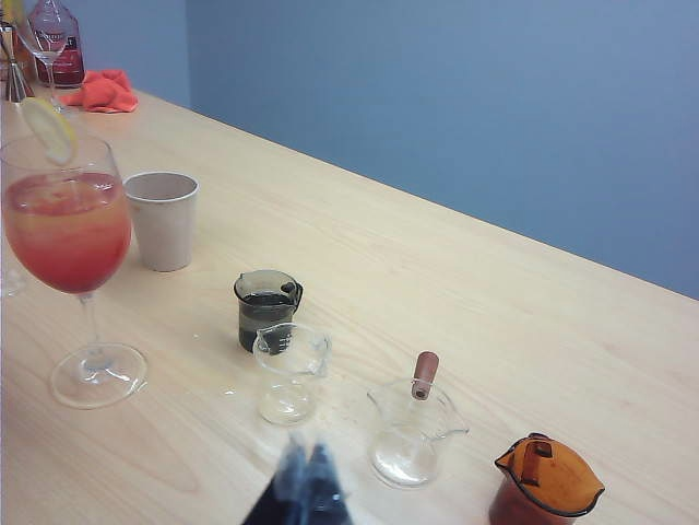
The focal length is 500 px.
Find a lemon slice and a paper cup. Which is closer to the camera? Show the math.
Lemon slice: pixel (48, 129), depth ~ 33.5 cm
Paper cup: pixel (162, 218), depth ~ 52.0 cm
Compare the depths: 33.5 < 52.0
Closer to the camera: lemon slice
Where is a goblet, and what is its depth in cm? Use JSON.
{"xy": [67, 236], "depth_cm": 31.8}
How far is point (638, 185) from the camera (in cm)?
128.9
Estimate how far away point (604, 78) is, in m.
1.233
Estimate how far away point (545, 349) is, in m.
0.536
